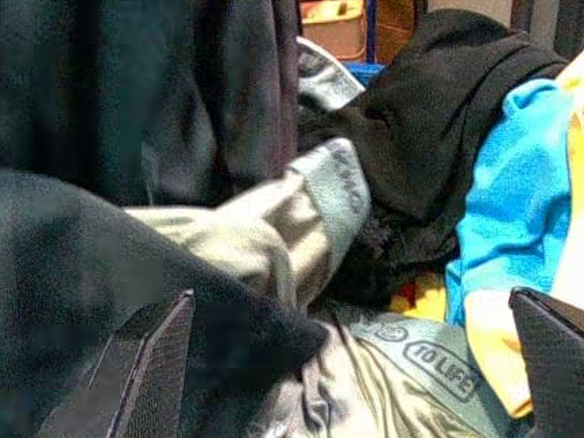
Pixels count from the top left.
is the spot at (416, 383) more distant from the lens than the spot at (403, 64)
No.

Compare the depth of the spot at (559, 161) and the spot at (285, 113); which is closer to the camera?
spot at (559, 161)

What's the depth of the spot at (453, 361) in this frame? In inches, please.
9.4

